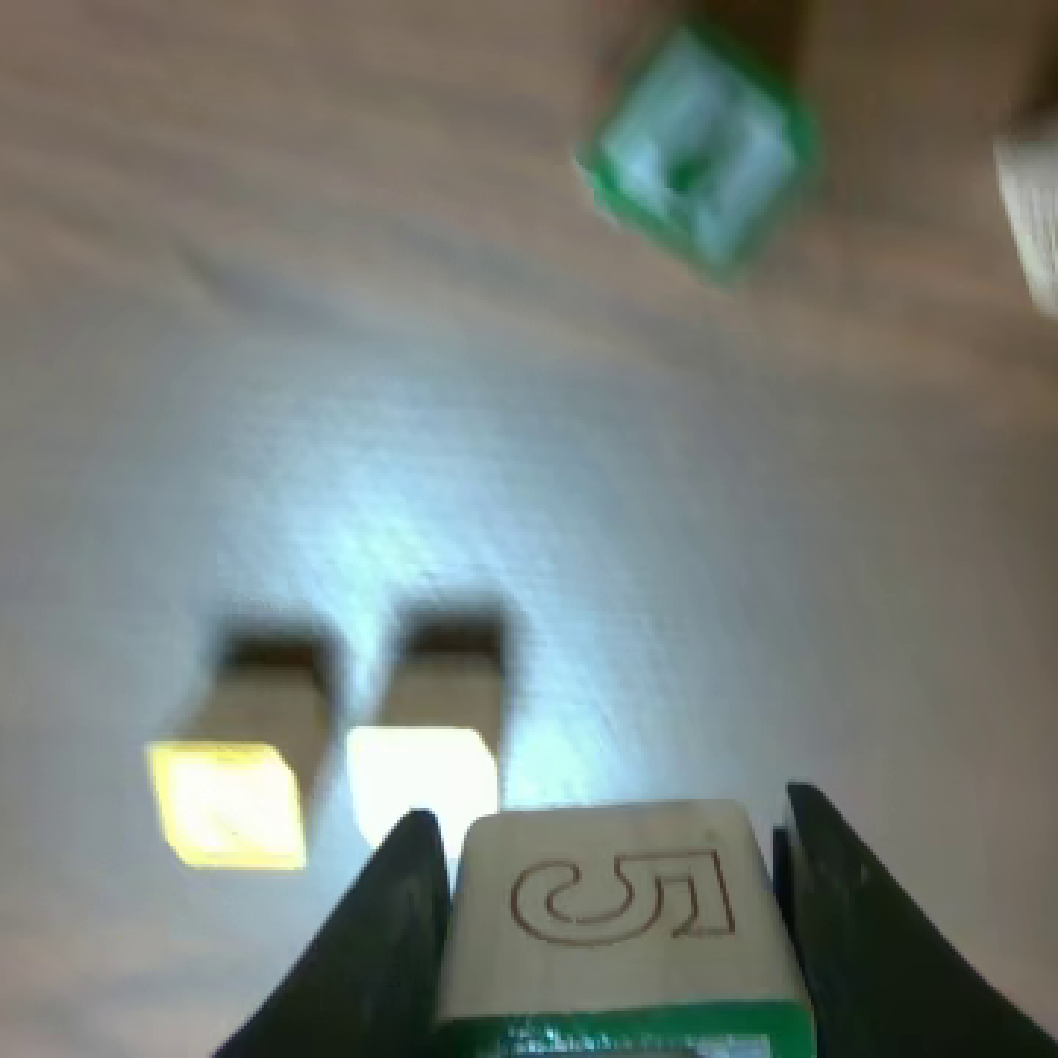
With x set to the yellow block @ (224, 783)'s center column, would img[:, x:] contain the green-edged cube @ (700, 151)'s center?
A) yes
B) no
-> A) yes
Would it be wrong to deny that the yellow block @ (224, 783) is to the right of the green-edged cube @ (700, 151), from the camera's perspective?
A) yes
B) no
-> B) no
